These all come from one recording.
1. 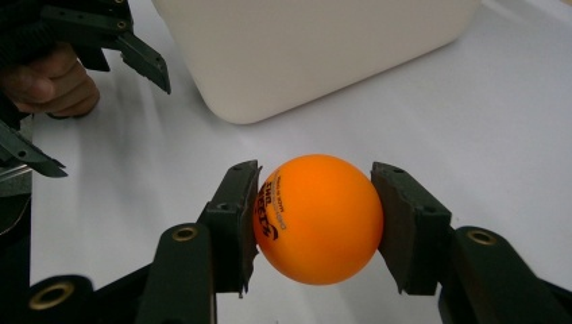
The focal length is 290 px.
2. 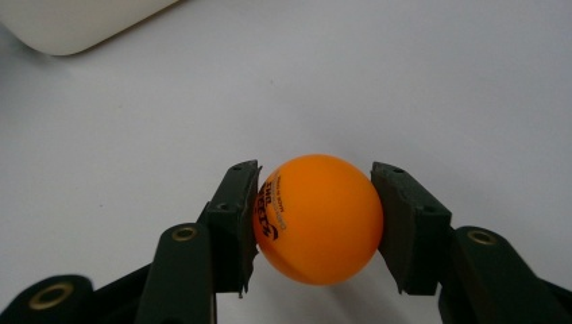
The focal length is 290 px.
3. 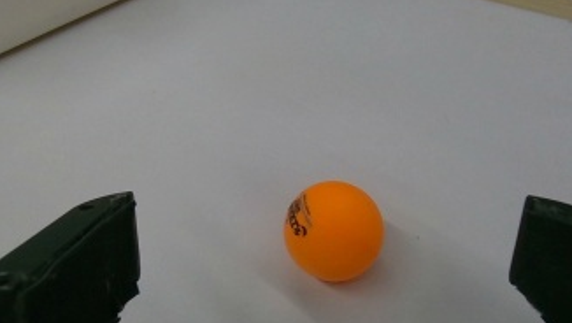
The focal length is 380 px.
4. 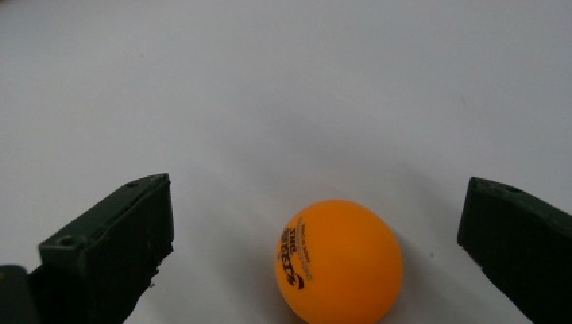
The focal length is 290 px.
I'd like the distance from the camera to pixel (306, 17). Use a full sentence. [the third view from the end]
The distance from the camera to pixel (306, 17) is 0.231 m.
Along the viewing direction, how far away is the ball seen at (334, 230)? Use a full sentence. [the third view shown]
The ball seen at (334, 230) lies at roughly 0.137 m from the camera.
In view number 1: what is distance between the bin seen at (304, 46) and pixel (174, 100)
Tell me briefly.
Straight-line distance, the bin seen at (304, 46) to pixel (174, 100): 0.136 m.
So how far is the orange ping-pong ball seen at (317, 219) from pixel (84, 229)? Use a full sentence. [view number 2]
The 3D distance between the orange ping-pong ball seen at (317, 219) and pixel (84, 229) comes to 0.147 m.
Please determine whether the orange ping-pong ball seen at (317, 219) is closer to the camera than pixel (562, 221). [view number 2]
yes
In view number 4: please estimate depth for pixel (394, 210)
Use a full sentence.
The distance between the camera and pixel (394, 210) comes out to 0.122 m.
